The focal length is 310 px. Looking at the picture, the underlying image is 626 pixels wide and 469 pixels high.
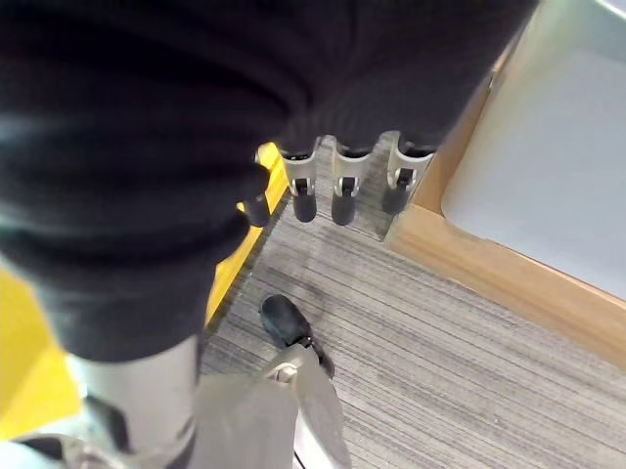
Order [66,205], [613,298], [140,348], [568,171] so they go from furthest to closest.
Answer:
[613,298] → [568,171] → [140,348] → [66,205]

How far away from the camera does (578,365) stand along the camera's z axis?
0.599 m

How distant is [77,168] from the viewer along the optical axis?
62 mm

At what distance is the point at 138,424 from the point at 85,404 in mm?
18

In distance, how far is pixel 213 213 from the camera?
76 millimetres

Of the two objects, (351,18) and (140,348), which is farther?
(140,348)

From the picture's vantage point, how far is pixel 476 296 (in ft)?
2.087

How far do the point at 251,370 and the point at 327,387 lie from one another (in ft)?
0.790

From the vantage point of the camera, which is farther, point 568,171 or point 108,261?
point 568,171

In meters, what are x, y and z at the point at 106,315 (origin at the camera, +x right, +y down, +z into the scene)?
(-0.050, 0.017, 0.080)

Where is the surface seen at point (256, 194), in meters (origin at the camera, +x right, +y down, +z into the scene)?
(-0.011, -0.014, 0.078)

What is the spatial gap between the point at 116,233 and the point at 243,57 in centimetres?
4.8

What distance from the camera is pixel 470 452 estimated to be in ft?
1.852

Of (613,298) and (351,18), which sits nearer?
(351,18)

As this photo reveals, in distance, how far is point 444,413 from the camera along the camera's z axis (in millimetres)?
581

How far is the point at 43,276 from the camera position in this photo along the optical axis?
61mm

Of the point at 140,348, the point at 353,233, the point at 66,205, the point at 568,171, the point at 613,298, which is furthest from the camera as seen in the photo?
the point at 353,233

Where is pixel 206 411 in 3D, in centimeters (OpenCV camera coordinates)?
(-5.2, 9.1, 17.4)

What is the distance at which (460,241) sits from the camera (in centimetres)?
50.7

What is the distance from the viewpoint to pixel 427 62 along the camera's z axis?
0.081 m

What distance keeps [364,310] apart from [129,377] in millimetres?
575

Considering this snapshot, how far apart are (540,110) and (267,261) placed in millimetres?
500

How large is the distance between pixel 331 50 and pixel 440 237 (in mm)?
510
